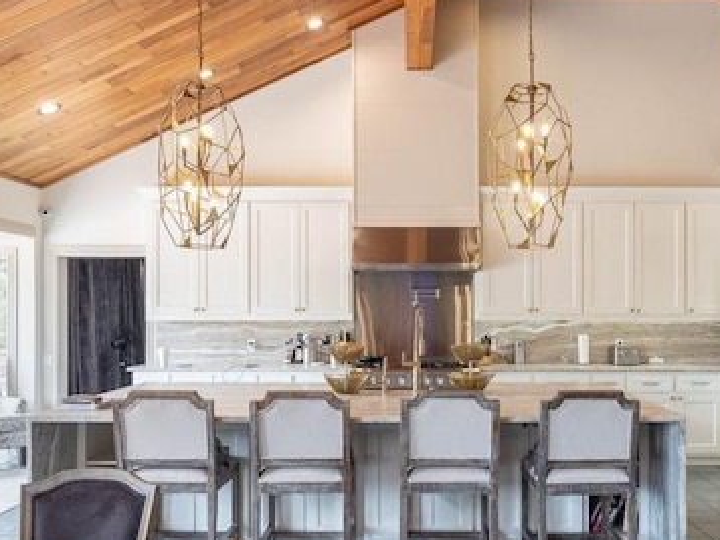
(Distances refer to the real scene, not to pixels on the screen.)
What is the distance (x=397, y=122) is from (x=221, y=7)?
1844 millimetres

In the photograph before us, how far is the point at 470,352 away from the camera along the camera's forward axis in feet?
12.6

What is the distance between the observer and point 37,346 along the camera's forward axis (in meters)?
7.25

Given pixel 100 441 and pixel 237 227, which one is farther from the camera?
pixel 237 227

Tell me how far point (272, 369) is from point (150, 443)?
2.92 m

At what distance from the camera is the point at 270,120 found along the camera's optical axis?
23.2 feet

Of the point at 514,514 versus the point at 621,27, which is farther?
the point at 621,27

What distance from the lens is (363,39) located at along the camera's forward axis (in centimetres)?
646

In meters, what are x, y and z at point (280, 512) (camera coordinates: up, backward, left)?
(-1.39, -3.89, 0.45)

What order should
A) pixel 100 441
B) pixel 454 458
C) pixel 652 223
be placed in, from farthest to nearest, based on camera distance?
pixel 652 223 > pixel 100 441 > pixel 454 458

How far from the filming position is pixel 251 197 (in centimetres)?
667

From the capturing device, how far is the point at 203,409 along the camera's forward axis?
3.43 metres

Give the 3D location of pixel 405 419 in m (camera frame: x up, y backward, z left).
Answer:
(-0.73, -3.26, -0.23)

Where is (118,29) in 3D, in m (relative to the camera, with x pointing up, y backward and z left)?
(1.60, -4.95, 1.59)

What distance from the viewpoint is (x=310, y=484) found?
132 inches

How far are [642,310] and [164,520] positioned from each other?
447cm

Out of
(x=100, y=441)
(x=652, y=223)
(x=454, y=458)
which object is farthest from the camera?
(x=652, y=223)

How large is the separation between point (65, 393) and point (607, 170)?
19.4ft

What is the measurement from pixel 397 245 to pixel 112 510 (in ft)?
13.7

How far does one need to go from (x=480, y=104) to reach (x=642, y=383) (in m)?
3.05

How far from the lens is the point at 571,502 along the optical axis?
3704mm

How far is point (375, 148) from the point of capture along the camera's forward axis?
635cm
